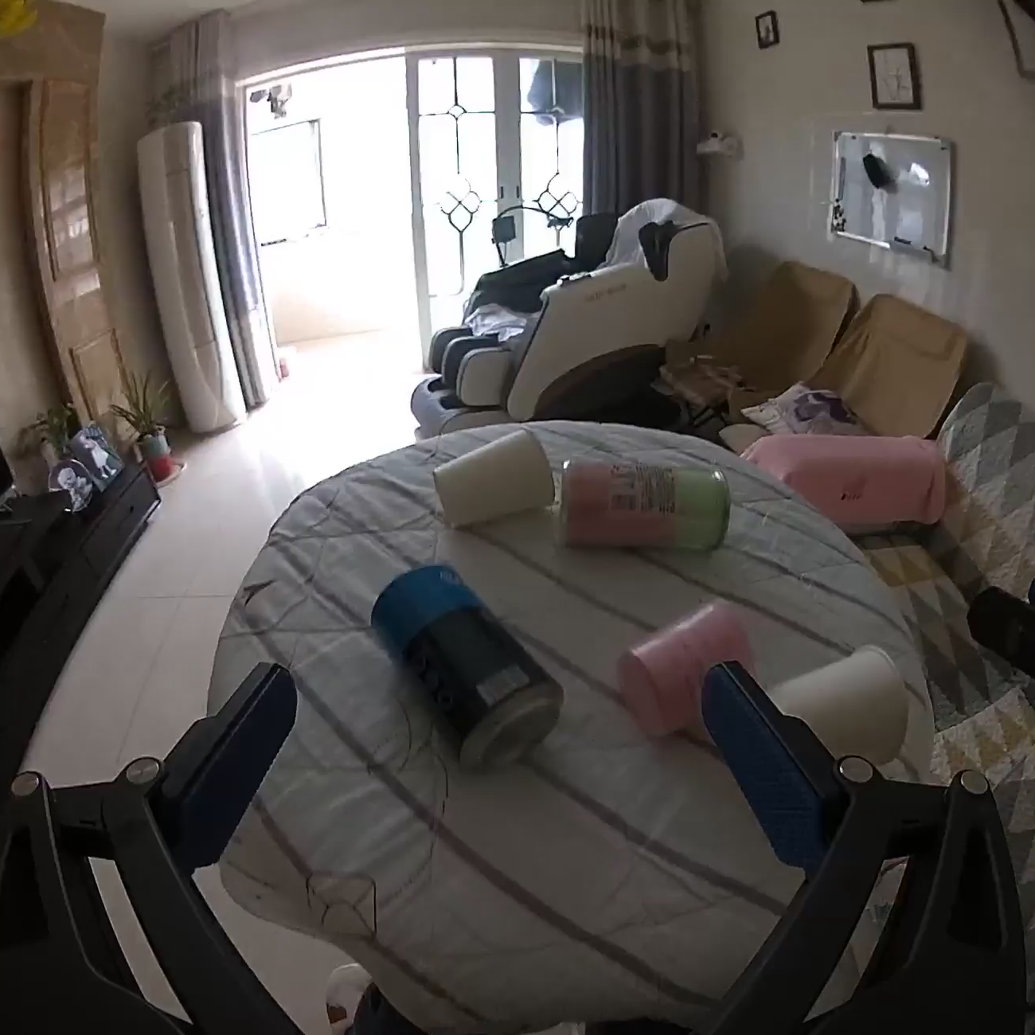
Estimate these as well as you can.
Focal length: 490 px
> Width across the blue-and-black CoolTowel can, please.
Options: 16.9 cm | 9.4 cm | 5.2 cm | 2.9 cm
5.2 cm
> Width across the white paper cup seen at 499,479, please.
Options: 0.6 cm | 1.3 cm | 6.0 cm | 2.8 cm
6.0 cm
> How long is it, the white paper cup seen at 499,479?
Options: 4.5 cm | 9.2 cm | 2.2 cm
9.2 cm
